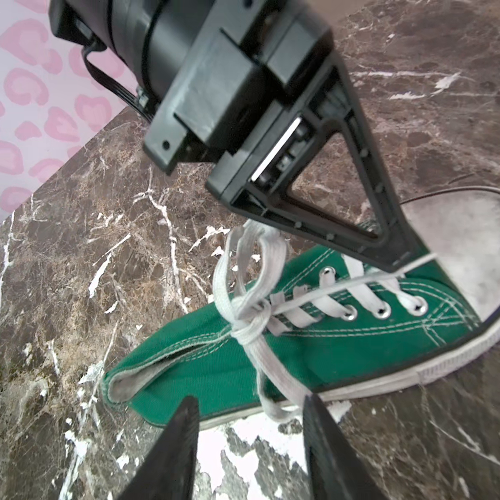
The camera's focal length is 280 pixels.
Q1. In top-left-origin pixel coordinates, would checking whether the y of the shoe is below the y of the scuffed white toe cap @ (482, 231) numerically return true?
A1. no

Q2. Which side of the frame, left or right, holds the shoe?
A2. right

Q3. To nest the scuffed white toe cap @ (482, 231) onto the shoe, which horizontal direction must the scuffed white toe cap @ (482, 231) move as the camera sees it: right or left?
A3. left

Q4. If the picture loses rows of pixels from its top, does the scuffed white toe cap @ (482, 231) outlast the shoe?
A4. no

